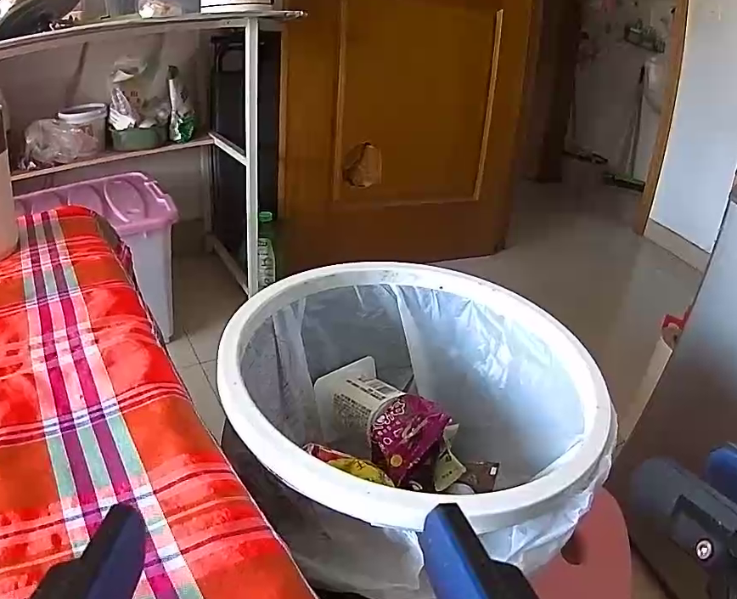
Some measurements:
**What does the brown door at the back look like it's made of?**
It looks like it is made of wood.

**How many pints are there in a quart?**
Two pints

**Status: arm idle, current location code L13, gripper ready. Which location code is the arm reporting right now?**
The arm is reporting location code L13.

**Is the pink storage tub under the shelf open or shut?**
Shut, with its lid on

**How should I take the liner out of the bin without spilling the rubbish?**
Gather the edges, then lift

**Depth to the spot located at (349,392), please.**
About 40.0 cm.

